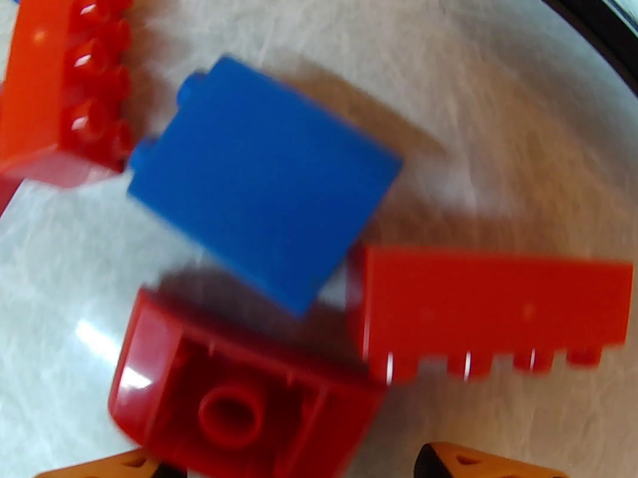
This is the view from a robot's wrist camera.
If I put my fingers on the right side of the red oblong lego seen at 495,315, from the camera's view, are they between the red oblong lego seen at 495,315 and the dark red lego seen at 238,398? Answer in JSON.
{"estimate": "no"}

To start with the rightmost of the two items in the image, which should the arm pick up, the long red lego seen at 64,66 or the blue lego seen at 263,178? Answer in JSON.
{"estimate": "the blue lego"}

If the red oblong lego seen at 495,315 is handed over to where the dark red lego seen at 238,398 sits, which way does it travel in the image, right or left? Answer in JSON.
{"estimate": "left"}

If y counts upward from the bottom of the image, does max(y of the red oblong lego seen at 495,315, y of the blue lego seen at 263,178) equal the y of the red oblong lego seen at 495,315? Answer in JSON.
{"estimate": "no"}

Suppose the long red lego seen at 64,66 is rotated so it points at the blue lego seen at 263,178. Does it then point right or left in the camera's view? Answer in JSON.
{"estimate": "right"}

